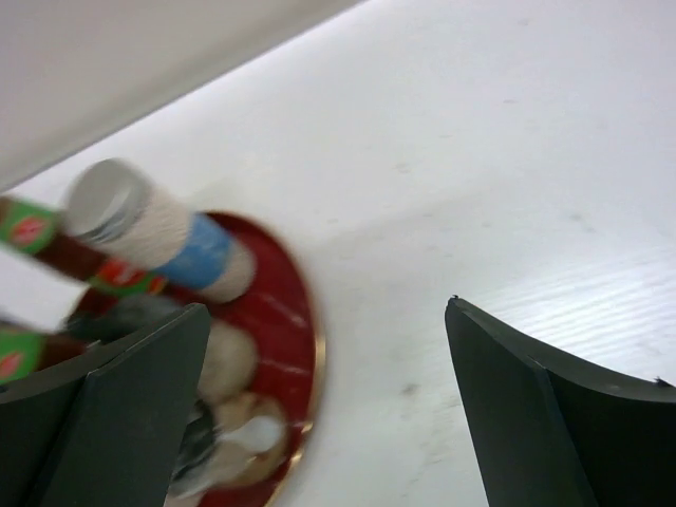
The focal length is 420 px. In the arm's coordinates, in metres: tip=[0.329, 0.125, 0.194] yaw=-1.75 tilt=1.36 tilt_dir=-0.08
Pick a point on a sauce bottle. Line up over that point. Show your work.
Sauce bottle: at (29, 226)
Spot straight below the gripper: (435, 385)
Gap right in the image ~ -0.246 m
Gap up in the image ~ 0.106 m
Image right, in the arm's axes = (cos(yaw), sin(yaw)) = (cos(-1.75), sin(-1.75)) = (-0.178, -0.984)
Image up, in the arm's axes = (-sin(yaw), cos(yaw)) = (0.984, -0.178)
Move = gap right * image right + gap up * image up = -0.246 * (-0.178, -0.984) + 0.106 * (0.984, -0.178) = (0.148, 0.223) m
Goal = tip + move = (0.329, 0.125) + (0.148, 0.223) = (0.477, 0.348) m
Length of the move = sqrt(0.148**2 + 0.223**2) = 0.268 m
Already lined up (within 0.02 m)? 0.268 >= 0.02, so no
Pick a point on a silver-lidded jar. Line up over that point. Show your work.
Silver-lidded jar: at (116, 211)
Spot straight below the gripper: (435, 385)
Gap right in the image ~ -0.152 m
Gap up in the image ~ 0.091 m
Image right, in the arm's axes = (cos(yaw), sin(yaw)) = (cos(-1.75), sin(-1.75)) = (-0.178, -0.984)
Image up, in the arm's axes = (-sin(yaw), cos(yaw)) = (0.984, -0.178)
Move = gap right * image right + gap up * image up = -0.152 * (-0.178, -0.984) + 0.091 * (0.984, -0.178) = (0.117, 0.133) m
Goal = tip + move = (0.329, 0.125) + (0.117, 0.133) = (0.446, 0.258) m
Length of the move = sqrt(0.117**2 + 0.133**2) = 0.177 m
Already lined up (within 0.02 m)? 0.177 >= 0.02, so no
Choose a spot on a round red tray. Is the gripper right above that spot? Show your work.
Round red tray: at (276, 311)
Spot straight below the gripper: (435, 385)
Gap right in the image ~ -0.128 m
Gap up in the image ~ 0.071 m
Image right, in the arm's axes = (cos(yaw), sin(yaw)) = (cos(-1.75), sin(-1.75)) = (-0.178, -0.984)
Image up, in the arm's axes = (-sin(yaw), cos(yaw)) = (0.984, -0.178)
Move = gap right * image right + gap up * image up = -0.128 * (-0.178, -0.984) + 0.071 * (0.984, -0.178) = (0.093, 0.113) m
Goal = tip + move = (0.329, 0.125) + (0.093, 0.113) = (0.422, 0.238) m
Length of the move = sqrt(0.093**2 + 0.113**2) = 0.146 m
Lined up (within 0.02 m)? 0.146 >= 0.02, so no
